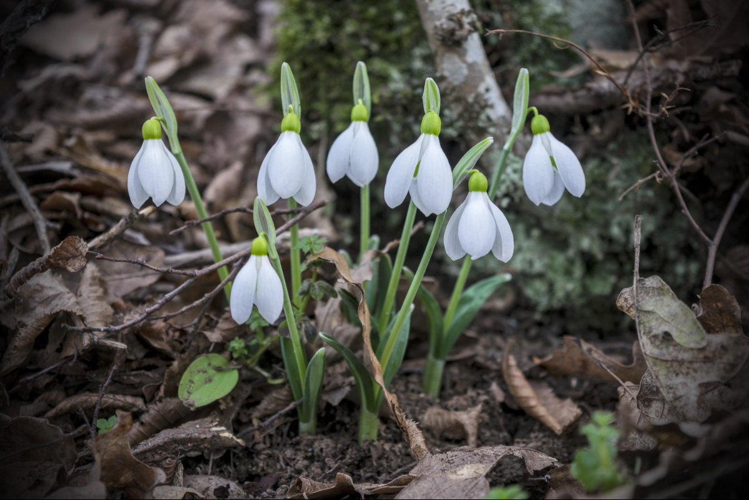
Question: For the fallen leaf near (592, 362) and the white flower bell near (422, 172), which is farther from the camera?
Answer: fallen leaf

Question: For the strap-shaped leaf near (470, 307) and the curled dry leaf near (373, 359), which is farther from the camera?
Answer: strap-shaped leaf

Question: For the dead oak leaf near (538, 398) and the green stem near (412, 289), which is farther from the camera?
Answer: dead oak leaf

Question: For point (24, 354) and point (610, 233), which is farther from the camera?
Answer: point (610, 233)

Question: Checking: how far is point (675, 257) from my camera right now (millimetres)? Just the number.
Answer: 280

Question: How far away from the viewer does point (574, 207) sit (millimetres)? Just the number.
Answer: 279

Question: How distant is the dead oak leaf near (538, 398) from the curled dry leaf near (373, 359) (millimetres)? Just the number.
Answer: 73

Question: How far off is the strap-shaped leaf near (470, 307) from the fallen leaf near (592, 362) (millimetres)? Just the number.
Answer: 45

